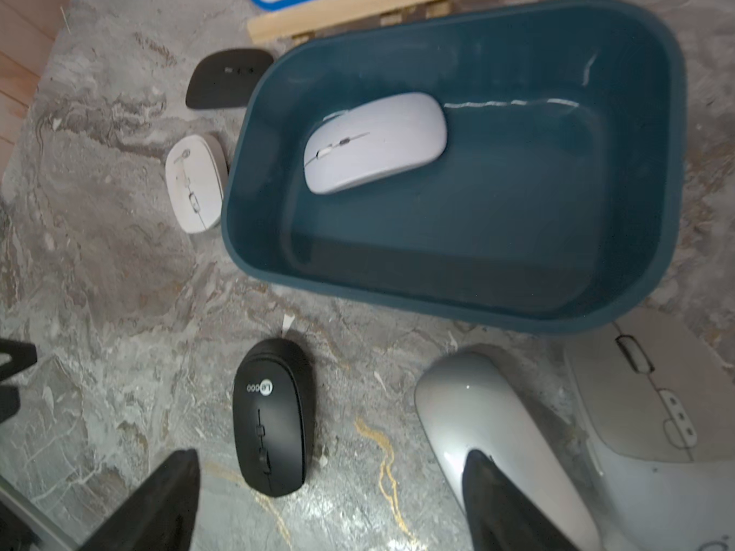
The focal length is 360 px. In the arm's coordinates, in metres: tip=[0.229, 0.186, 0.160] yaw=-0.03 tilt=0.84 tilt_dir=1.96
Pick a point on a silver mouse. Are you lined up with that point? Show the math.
Silver mouse: at (478, 408)
Where the gripper would land if lowered vertically: (429, 417)
Error right in the picture ≈ 0.028 m
Error up in the picture ≈ 0.006 m
Picture right, in the arm's axes = (cos(yaw), sin(yaw)) = (cos(-0.03), sin(-0.03)) = (1.000, -0.030)
Picture up, in the arm's axes = (-sin(yaw), cos(yaw)) = (0.030, 1.000)
Move = error right × picture right + error up × picture up = 0.028 × (1.000, -0.030) + 0.006 × (0.030, 1.000) = (0.028, 0.005) m
Goal = tip + move = (0.229, 0.186) + (0.028, 0.005) = (0.257, 0.191) m
Distance to move = √(0.028² + 0.005²) = 0.028 m
Lined up (within 0.02 m)? 0.028 ≥ 0.02, so no
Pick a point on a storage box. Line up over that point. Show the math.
Storage box: at (422, 301)
Where the gripper would land if lowered vertically: (429, 417)
Error right in the picture ≈ 0.009 m
Error up in the picture ≈ 0.056 m
Picture right, in the arm's axes = (cos(yaw), sin(yaw)) = (cos(-0.03), sin(-0.03)) = (1.000, -0.030)
Picture up, in the arm's axes = (-sin(yaw), cos(yaw)) = (0.030, 1.000)
Move = error right × picture right + error up × picture up = 0.009 × (1.000, -0.030) + 0.056 × (0.030, 1.000) = (0.011, 0.056) m
Goal = tip + move = (0.229, 0.186) + (0.011, 0.056) = (0.240, 0.242) m
Distance to move = √(0.011² + 0.056²) = 0.057 m
Lined up before moving (within 0.02 m)? 0.057 ≥ 0.02, so no
